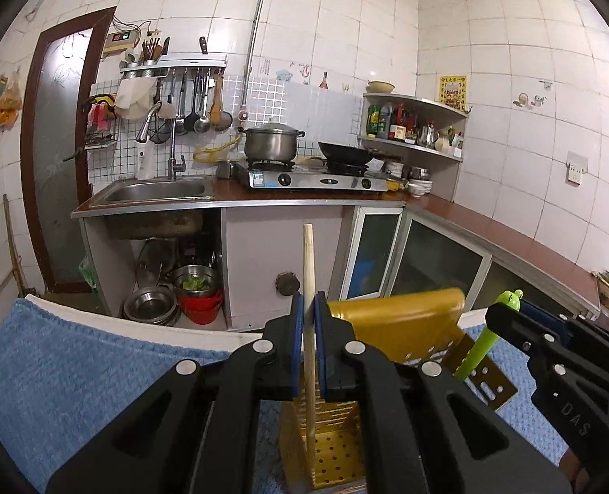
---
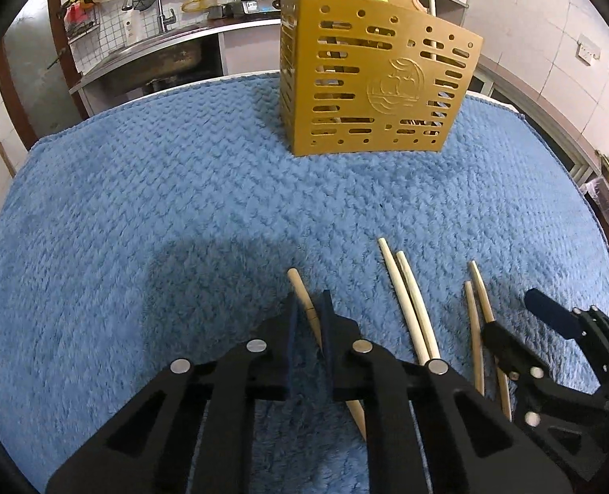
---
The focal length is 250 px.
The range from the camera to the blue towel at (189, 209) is 0.16 m.
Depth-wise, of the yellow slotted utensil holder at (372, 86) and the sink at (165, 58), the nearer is the yellow slotted utensil holder.
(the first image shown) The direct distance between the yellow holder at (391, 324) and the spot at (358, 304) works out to 0.02 m.
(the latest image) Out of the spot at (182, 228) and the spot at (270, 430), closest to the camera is the spot at (270, 430).
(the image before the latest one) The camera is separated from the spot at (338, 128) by 1.50 m.
